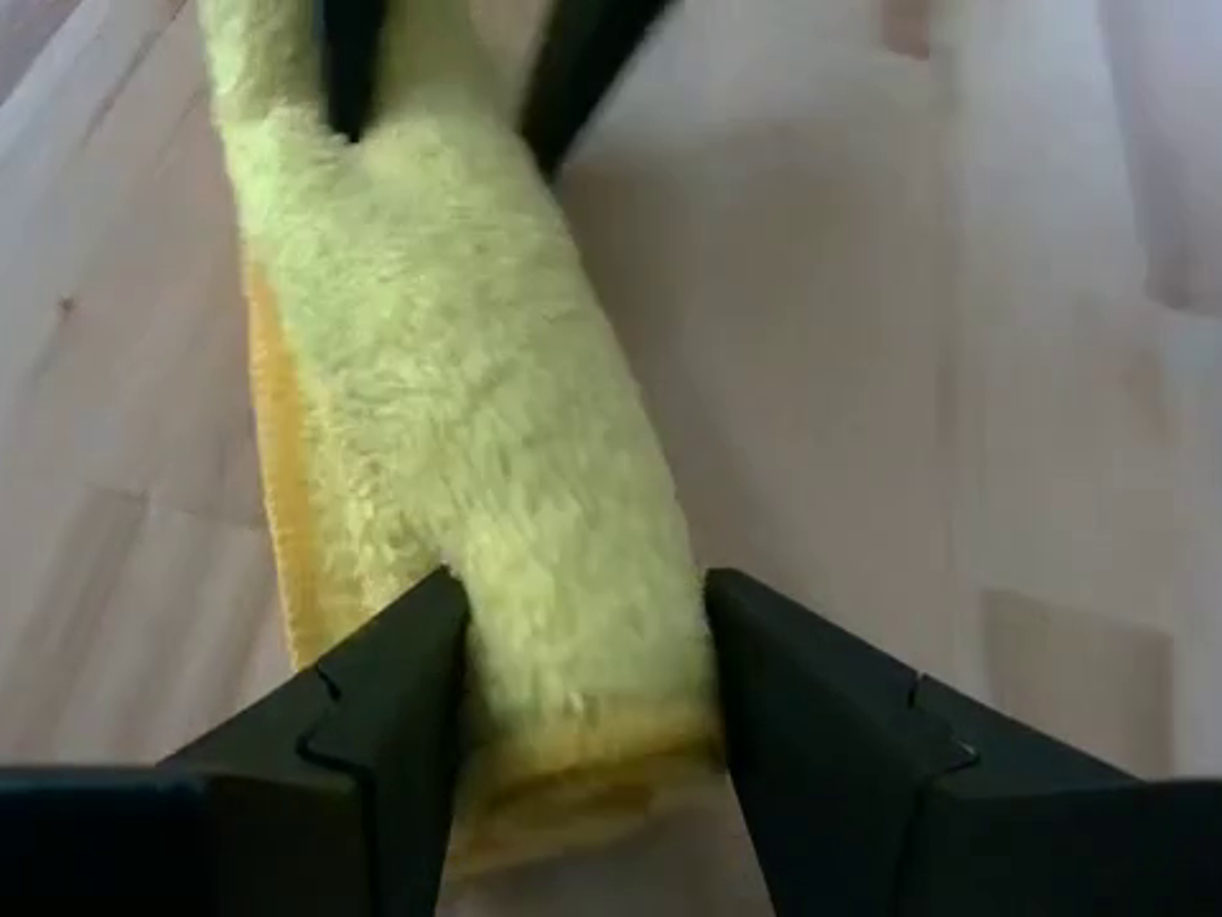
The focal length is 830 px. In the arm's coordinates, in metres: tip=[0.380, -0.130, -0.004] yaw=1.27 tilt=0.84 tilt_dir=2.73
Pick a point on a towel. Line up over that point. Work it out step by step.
Towel: pixel (456, 436)
Where the gripper would land: (605, 610)
Error right in the image ≈ -0.020 m
Error up in the image ≈ 0.019 m
Image right, in the arm's axes = (cos(yaw), sin(yaw)) = (cos(1.27), sin(1.27)) = (0.296, 0.955)
Image up, in the arm's axes = (-sin(yaw), cos(yaw)) = (-0.955, 0.296)
Move = error right * image right + error up * image up = -0.020 * (0.296, 0.955) + 0.019 * (-0.955, 0.296) = (-0.024, -0.013) m
Goal = tip + move = (0.380, -0.130) + (-0.024, -0.013) = (0.356, -0.143) m
Length of the move = sqrt((-0.024)^2 + (-0.013)^2) = 0.027 m
Lined up before moving (within 0.02 m)? 0.027 >= 0.02, so no
